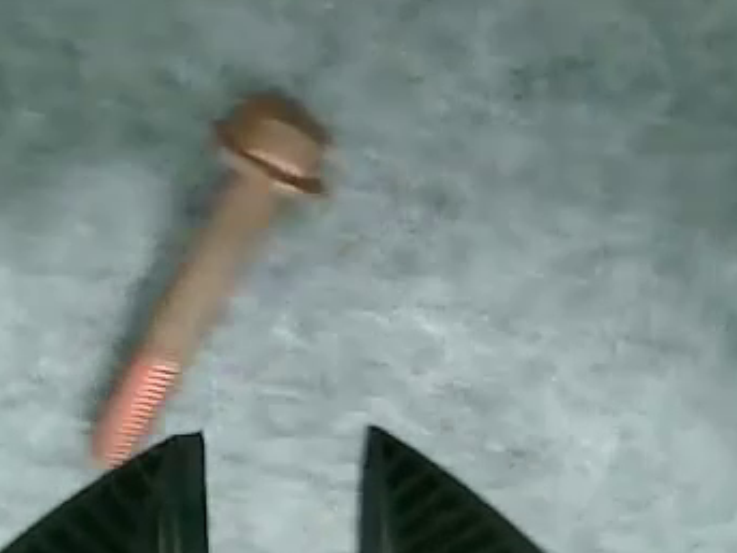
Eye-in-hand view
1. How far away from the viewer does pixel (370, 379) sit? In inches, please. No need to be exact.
I'd say 7 inches.
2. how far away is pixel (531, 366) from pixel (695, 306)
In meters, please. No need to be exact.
It comes to 0.03 meters.
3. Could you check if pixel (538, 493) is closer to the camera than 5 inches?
nope
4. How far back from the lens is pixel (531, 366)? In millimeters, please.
The camera is 189 millimeters from pixel (531, 366).
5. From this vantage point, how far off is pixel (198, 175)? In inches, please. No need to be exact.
6 inches.
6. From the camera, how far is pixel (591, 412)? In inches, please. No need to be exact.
I'd say 8 inches.
